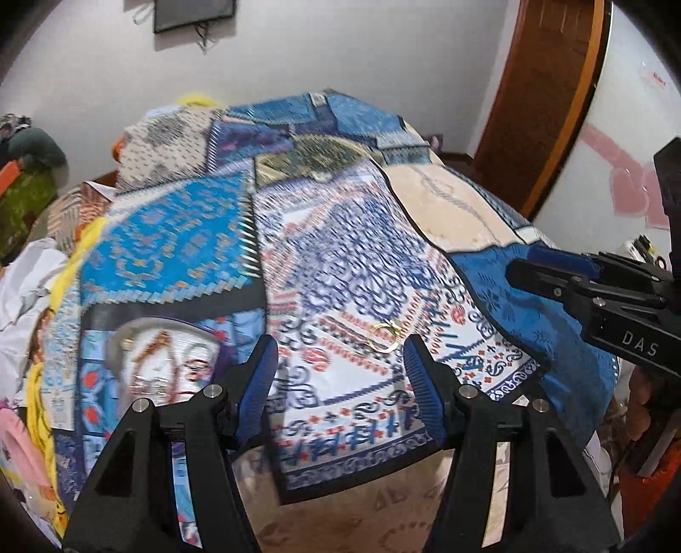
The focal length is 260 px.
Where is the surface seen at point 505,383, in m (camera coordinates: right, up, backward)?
(0.101, -0.067, -0.127)

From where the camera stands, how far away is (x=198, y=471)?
0.042 metres

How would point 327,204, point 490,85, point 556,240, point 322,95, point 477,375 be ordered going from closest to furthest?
point 477,375
point 327,204
point 322,95
point 556,240
point 490,85

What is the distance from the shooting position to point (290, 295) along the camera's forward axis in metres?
0.191

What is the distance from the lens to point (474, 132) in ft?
5.924

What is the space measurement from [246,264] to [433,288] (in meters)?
0.172

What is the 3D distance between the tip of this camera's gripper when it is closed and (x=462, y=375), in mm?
81

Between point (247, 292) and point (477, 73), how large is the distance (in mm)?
2187

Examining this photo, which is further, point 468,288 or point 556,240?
point 556,240

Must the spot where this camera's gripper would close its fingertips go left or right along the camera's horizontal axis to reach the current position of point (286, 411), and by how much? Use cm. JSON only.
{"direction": "left", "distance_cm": 2.9}

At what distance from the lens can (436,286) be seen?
19.3 centimetres

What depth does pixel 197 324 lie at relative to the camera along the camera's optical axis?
0.195m

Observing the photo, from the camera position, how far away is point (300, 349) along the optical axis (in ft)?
0.502

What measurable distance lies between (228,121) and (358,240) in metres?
0.552

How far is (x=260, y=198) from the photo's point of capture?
29.0 cm

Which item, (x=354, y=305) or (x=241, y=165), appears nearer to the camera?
(x=354, y=305)

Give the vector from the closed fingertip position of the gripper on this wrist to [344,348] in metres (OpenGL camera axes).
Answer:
(0.002, -0.011, -0.027)

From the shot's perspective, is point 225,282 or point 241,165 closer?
point 225,282

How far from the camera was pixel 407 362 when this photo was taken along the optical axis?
0.374 feet

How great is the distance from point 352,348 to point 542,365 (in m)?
0.132

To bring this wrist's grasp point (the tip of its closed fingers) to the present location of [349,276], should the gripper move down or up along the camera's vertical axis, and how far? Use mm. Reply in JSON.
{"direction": "up", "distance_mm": 33}

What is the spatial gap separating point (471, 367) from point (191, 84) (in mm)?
1509

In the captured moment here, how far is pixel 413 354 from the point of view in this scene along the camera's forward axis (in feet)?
0.350

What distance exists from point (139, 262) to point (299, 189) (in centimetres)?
20.7

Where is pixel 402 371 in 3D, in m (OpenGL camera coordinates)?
(0.037, -0.058, -0.148)

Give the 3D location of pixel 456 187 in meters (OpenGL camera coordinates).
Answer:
(0.175, 0.132, -0.356)

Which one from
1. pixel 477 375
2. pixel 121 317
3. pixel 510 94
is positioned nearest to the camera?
pixel 477 375
